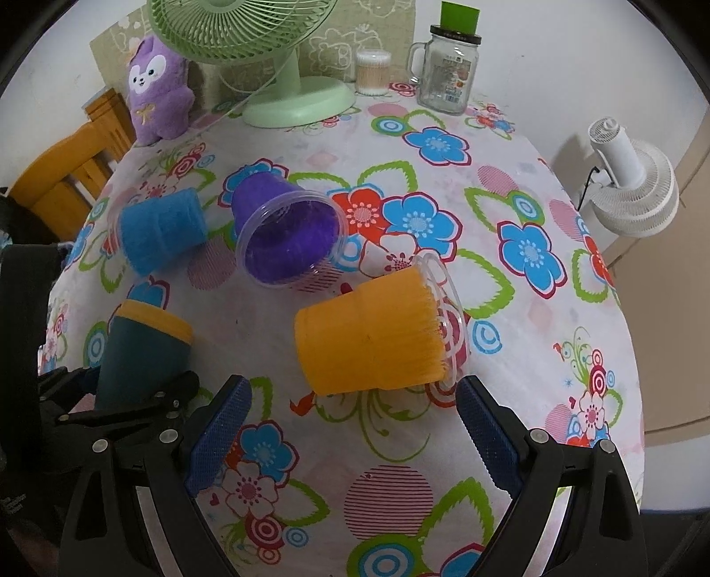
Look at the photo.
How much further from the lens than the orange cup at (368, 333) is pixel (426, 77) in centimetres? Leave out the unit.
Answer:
15.9
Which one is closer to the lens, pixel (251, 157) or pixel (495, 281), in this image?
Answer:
pixel (495, 281)
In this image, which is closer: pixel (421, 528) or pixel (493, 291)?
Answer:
pixel (421, 528)
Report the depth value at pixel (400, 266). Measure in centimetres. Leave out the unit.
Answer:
20.9
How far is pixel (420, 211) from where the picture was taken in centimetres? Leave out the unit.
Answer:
23.4
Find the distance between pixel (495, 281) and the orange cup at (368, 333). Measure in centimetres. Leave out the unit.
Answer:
13.8
